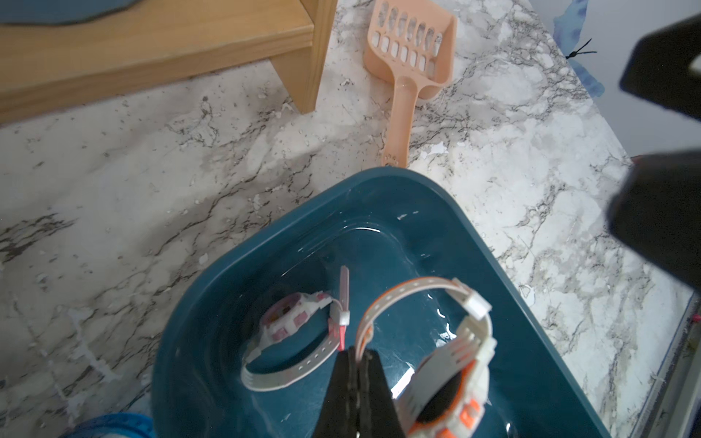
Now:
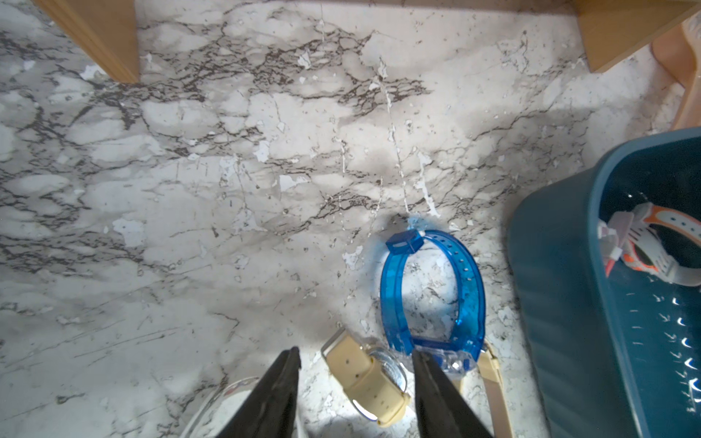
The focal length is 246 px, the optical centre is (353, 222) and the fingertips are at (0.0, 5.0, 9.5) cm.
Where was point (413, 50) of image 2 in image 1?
[31, 178]
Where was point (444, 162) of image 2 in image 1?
[115, 303]
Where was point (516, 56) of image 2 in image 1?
[198, 130]
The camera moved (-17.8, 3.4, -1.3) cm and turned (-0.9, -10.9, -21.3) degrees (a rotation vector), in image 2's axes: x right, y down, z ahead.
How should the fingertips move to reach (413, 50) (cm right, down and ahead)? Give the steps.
Same point in image 1: (31, 178)
Lens distortion: small
Corrected for the turn = (31, 178) rotated by (0.9, 10.9, 21.3) degrees = (161, 96)
Shift in x = 161 − 413 = -252 px
Pixels from centre = 161 − 353 = -192 px
Depth = (focal length × move right − pixels from centre × move ahead) ÷ shift = (246 × (-17.8) − (-192) × (-1.3)) ÷ (-252) = (-4378.8 − 249.6) ÷ (-252) = -4628.4 ÷ (-252) = 18.4 cm
Right of the camera ≈ 4.5 cm
Down from the camera ≈ -12.1 cm
Offset = (right, down, depth) − fingertips = (4.5, -12.1, 18.4) − (0.0, 5.0, 9.5) = (4.5, -17.1, 8.9) cm
Between the fingers? no
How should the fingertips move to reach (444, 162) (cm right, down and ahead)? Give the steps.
Same point in image 1: (115, 303)
Lens distortion: small
Corrected for the turn = (115, 303) rotated by (0.9, 10.9, 21.3) degrees = (182, 217)
Shift in x = 182 − 444 = -262 px
Pixels from centre = 182 − 353 = -171 px
Depth = (focal length × move right − pixels from centre × move ahead) ÷ shift = (246 × (-17.8) − (-171) × (-1.3)) ÷ (-262) = (-4378.8 − 222.3) ÷ (-262) = -4601.1 ÷ (-262) = 17.6 cm
Right of the camera ≈ 6.5 cm
Down from the camera ≈ -4.0 cm
Offset = (right, down, depth) − fingertips = (6.5, -4.0, 17.6) − (0.0, 5.0, 9.5) = (6.5, -9.0, 8.1) cm
Between the fingers? no
